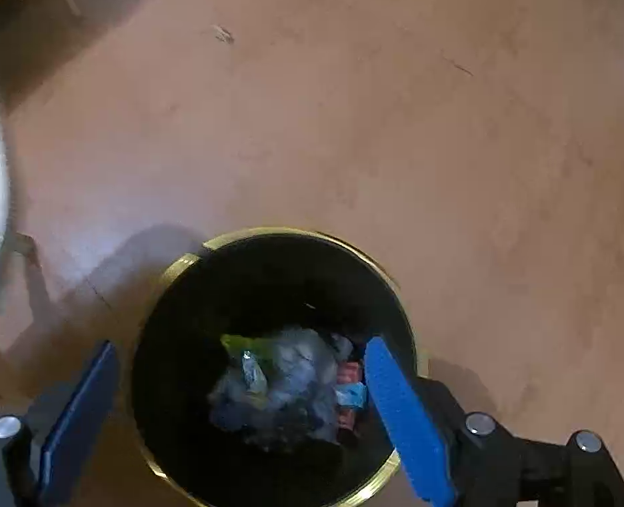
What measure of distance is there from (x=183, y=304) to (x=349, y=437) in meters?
0.27

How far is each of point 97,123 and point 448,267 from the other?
0.73 metres

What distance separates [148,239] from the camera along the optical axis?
63.9 centimetres

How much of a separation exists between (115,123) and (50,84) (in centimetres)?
31.0

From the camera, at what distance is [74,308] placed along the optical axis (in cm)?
59.5

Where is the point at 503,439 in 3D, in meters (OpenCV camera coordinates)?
(0.043, 0.040, 0.076)

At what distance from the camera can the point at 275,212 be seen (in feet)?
2.12

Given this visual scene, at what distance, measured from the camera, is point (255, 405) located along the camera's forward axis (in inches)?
18.32

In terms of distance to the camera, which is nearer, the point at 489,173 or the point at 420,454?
the point at 420,454

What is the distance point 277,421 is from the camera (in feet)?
1.54

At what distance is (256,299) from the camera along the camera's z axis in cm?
47.2

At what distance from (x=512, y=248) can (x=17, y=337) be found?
0.85 meters

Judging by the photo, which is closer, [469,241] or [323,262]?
[323,262]

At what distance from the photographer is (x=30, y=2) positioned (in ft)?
3.39

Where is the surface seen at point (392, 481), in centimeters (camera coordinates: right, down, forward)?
(12.0, 30.7, 48.9)

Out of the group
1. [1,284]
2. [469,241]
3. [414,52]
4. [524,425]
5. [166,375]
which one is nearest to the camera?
[1,284]

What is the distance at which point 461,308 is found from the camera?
0.58 meters

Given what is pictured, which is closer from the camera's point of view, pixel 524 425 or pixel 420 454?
pixel 420 454

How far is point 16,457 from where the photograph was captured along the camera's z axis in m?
0.06

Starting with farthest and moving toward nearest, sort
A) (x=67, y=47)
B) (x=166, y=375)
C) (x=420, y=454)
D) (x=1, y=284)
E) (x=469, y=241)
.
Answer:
(x=67, y=47), (x=469, y=241), (x=166, y=375), (x=1, y=284), (x=420, y=454)

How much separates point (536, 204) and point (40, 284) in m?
0.89

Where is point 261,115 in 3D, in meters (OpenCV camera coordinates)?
(-0.090, -0.256, 0.726)

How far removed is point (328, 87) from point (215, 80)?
0.767ft
